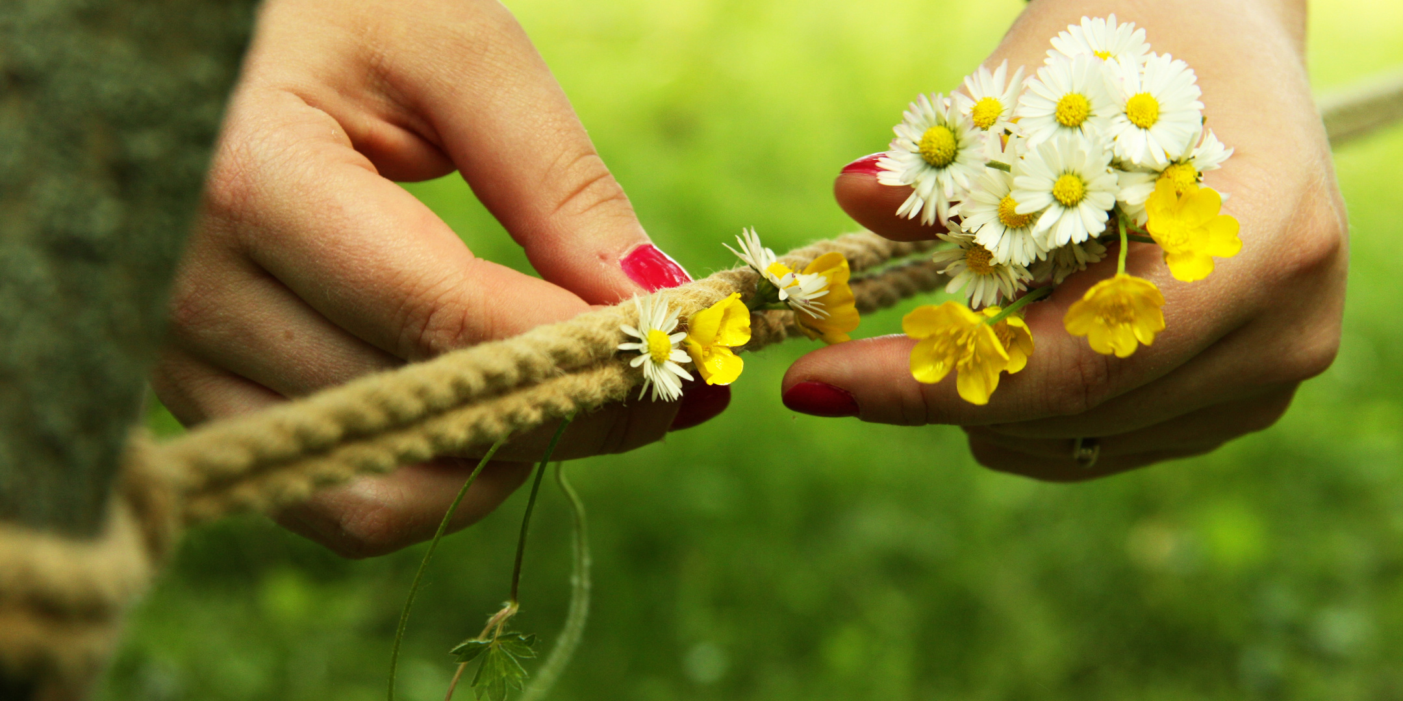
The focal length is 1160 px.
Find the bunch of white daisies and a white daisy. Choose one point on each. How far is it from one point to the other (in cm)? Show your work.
Bunch of white daisies: at (1049, 156), depth ≈ 19.9 cm
White daisy: at (932, 158), depth ≈ 21.6 cm
Gap in the image plane ≈ 1.7 cm
Depth gap = 21.6 - 19.9 = 1.7 cm
Distance = √(gap in the image plane² + depth gap²) = √(1.7² + 1.7²) = 2.4 cm
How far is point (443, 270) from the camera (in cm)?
22.0
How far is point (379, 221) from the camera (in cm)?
22.0
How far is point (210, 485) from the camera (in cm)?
14.5
